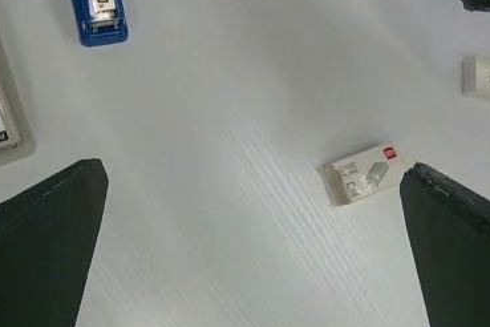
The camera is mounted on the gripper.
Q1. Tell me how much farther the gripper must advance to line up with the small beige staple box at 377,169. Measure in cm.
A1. The small beige staple box at 377,169: 12.2 centimeters.

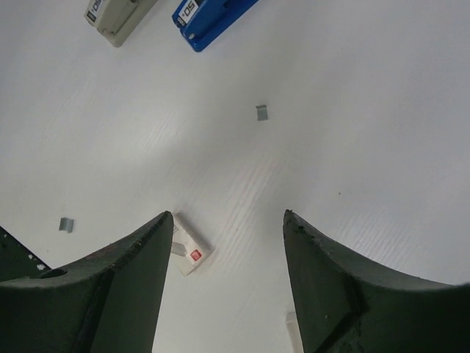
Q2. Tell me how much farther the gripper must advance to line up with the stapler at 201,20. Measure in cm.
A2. The stapler at 201,20: 20.1 centimeters.

